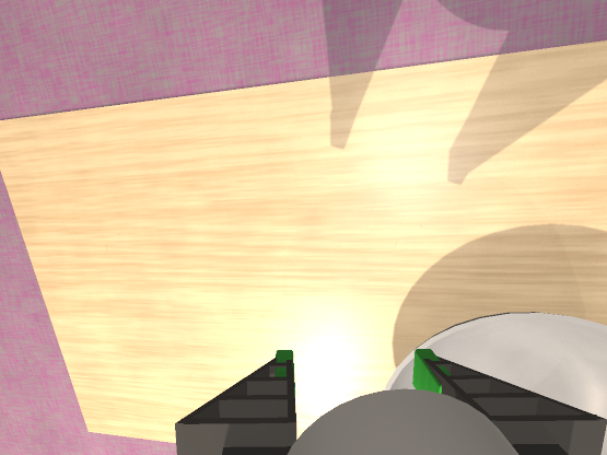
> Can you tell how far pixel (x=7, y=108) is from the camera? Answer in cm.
25.5
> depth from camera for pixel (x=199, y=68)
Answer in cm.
22.2
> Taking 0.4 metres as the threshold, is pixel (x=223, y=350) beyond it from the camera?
no
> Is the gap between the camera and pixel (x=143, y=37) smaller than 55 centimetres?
yes
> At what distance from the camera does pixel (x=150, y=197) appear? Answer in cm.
25.3
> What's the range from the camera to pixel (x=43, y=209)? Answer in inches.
10.8
